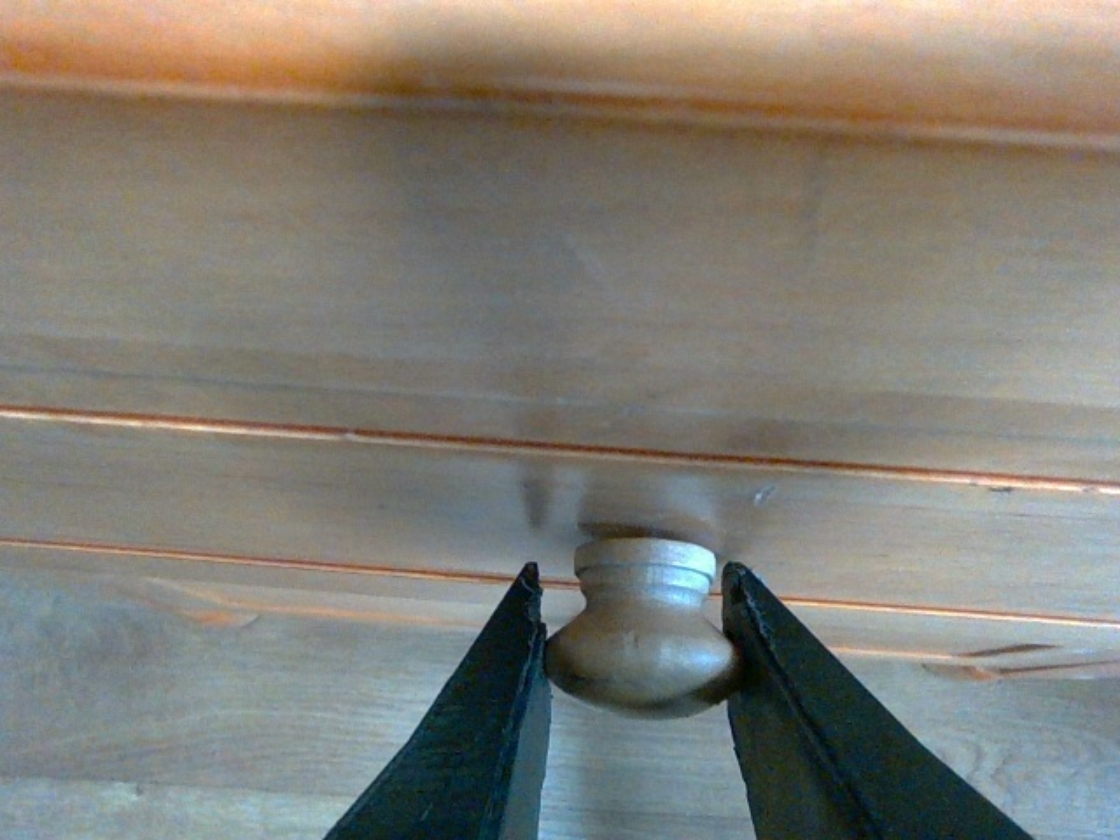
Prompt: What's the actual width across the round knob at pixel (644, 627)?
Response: Close to 19mm.

